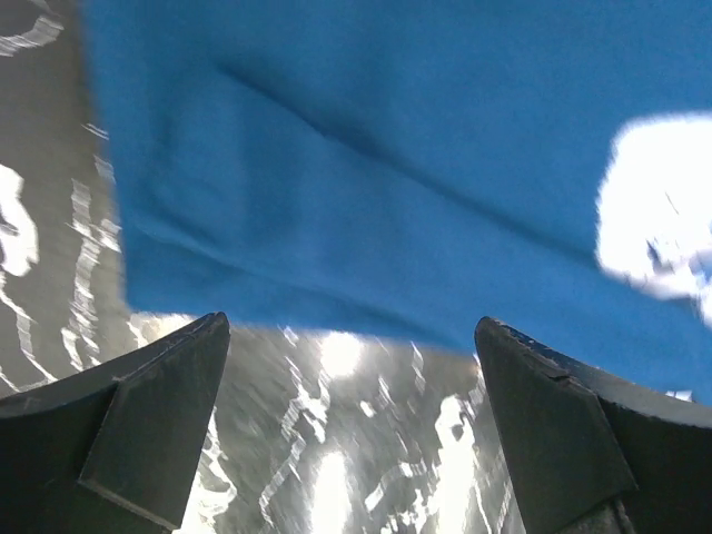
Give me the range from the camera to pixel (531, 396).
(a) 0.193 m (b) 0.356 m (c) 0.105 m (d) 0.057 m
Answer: (c)
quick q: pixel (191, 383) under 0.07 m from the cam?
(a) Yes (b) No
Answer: (b)
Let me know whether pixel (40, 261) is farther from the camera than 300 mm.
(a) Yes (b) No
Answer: (b)
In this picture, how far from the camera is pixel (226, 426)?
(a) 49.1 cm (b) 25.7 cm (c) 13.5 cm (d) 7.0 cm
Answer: (b)
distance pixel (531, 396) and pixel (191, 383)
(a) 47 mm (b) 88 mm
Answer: (b)
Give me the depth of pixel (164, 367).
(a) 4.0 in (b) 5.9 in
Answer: (a)
